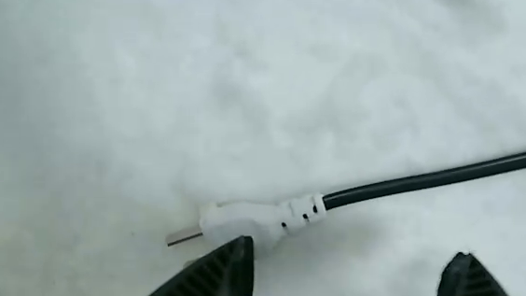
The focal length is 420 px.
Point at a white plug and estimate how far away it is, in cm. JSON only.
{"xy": [267, 224], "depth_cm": 15.0}
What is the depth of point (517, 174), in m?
0.135
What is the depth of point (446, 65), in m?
0.121
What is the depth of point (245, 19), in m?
0.118
